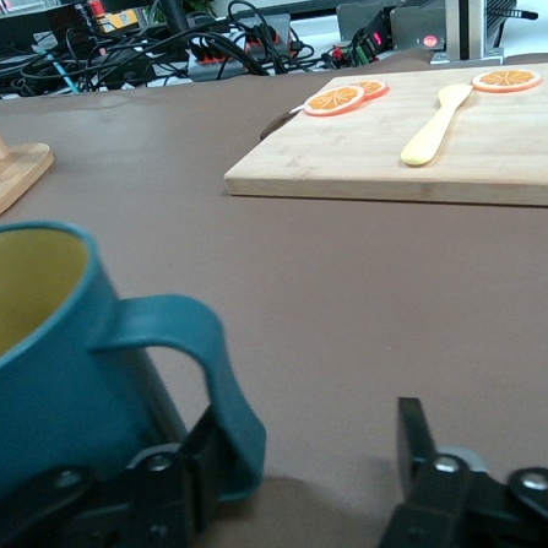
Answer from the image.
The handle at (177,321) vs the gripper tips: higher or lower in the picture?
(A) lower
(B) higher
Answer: B
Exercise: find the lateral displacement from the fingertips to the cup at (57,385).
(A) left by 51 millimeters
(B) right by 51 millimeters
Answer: A
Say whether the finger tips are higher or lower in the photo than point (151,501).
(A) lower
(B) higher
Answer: B
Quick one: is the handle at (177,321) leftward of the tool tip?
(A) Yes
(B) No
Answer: A
